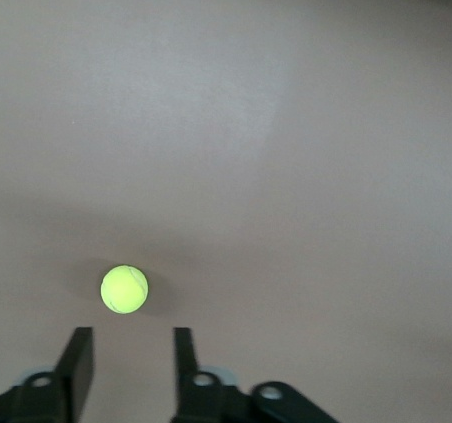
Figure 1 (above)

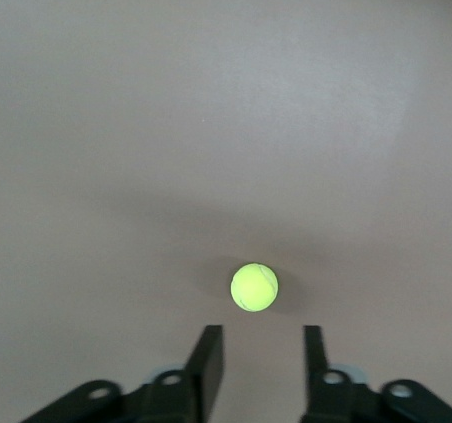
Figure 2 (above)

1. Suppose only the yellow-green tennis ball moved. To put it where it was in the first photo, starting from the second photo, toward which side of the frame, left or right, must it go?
left
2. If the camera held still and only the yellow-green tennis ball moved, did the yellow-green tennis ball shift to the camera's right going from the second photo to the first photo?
no
